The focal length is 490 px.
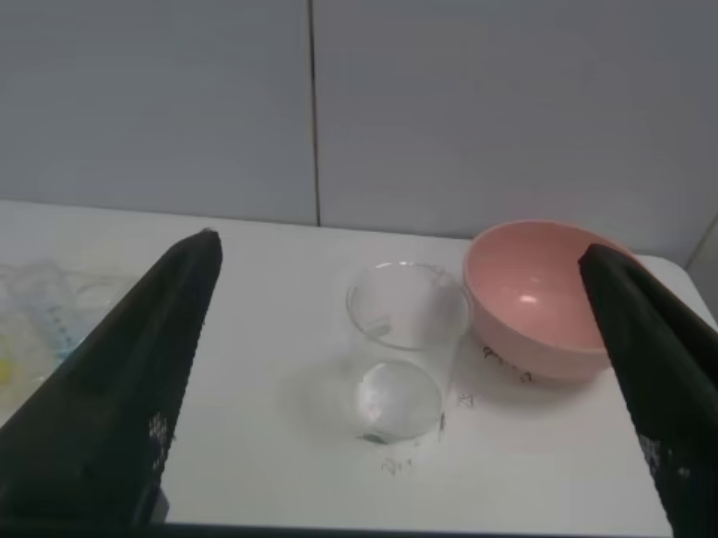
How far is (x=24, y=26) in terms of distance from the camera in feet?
1.405

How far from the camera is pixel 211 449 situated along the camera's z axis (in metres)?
0.338

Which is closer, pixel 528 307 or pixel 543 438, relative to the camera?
pixel 543 438

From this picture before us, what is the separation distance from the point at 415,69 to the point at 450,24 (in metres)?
0.045

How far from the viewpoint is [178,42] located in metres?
0.422

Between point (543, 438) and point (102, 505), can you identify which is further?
point (543, 438)

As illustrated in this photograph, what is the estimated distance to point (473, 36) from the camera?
39.2 cm

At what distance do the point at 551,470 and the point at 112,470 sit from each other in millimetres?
329

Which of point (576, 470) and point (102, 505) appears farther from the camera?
point (576, 470)

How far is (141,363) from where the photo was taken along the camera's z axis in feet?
0.264

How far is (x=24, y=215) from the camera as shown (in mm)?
538

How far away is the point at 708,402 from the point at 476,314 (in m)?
0.293

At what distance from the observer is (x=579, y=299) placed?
0.424 metres

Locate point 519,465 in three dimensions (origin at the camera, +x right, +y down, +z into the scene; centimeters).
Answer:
(11.1, 13.6, 33.3)

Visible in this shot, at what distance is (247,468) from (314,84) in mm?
322

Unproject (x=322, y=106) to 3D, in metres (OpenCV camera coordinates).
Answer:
(-0.033, -0.148, 0.446)

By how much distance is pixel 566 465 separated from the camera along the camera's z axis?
0.334 metres

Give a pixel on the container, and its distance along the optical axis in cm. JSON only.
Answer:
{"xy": [401, 351], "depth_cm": 31.7}
